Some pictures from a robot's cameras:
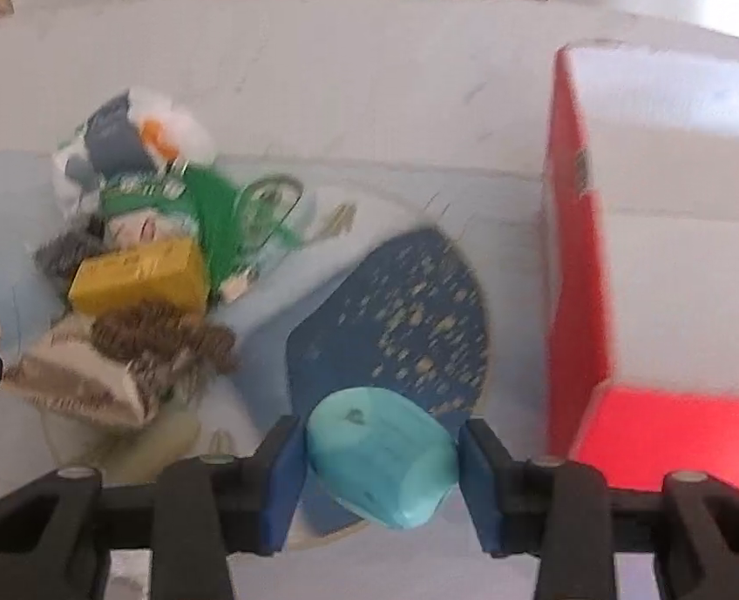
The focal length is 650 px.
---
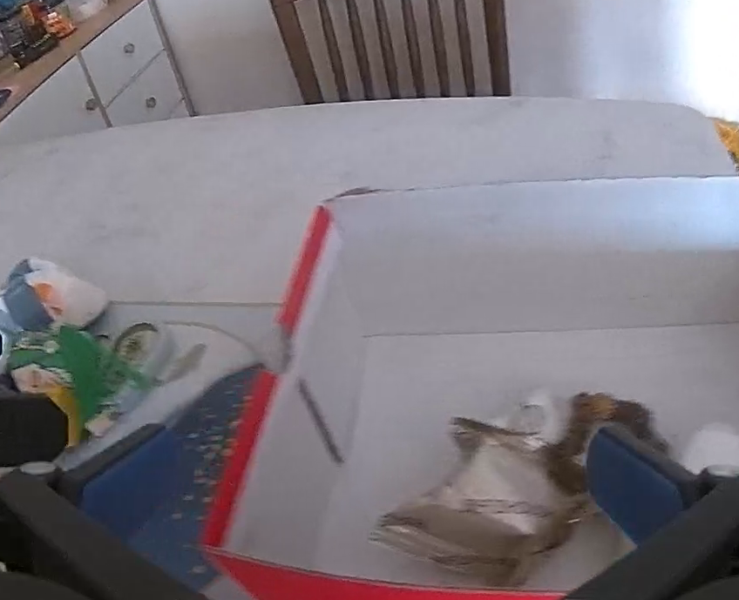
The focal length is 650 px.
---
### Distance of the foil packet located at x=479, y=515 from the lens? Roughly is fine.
roughly 273 millimetres

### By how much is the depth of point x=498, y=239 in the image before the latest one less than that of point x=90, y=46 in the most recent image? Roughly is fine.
755 millimetres

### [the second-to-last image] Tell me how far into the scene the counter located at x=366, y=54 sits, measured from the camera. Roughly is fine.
roughly 538 millimetres

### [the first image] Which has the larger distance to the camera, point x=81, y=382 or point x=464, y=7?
point x=464, y=7

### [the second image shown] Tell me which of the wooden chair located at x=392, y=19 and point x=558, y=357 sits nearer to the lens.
point x=558, y=357

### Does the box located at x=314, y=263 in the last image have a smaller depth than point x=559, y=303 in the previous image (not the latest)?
no

